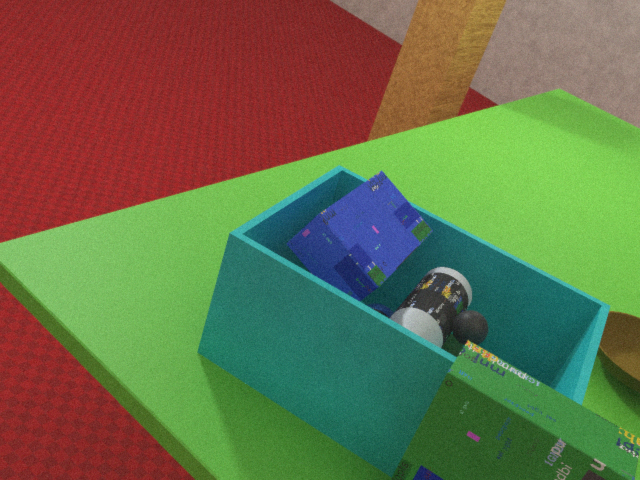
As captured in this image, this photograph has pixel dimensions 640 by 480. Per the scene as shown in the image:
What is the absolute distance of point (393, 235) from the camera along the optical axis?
816 millimetres

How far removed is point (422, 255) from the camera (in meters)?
0.923

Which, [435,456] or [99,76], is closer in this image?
[435,456]

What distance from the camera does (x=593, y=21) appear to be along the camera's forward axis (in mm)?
4195

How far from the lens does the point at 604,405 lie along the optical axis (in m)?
0.963

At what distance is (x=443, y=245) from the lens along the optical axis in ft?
2.965

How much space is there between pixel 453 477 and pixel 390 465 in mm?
125

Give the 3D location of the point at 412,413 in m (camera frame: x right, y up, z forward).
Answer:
(0.092, -0.173, 0.706)

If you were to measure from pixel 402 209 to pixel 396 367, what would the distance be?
23.6 centimetres

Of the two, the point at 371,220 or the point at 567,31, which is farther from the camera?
the point at 567,31

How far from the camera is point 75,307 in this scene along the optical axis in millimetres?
822

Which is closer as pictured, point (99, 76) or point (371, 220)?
point (371, 220)

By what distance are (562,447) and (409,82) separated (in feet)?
5.250

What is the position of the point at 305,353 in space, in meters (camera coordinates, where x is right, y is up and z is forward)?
(-0.015, -0.119, 0.743)

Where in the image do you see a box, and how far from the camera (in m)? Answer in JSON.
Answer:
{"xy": [361, 237], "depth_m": 0.772}

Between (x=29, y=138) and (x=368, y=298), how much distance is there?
208.9 cm

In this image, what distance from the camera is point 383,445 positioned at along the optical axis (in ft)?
2.423

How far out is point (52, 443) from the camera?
1.606 m
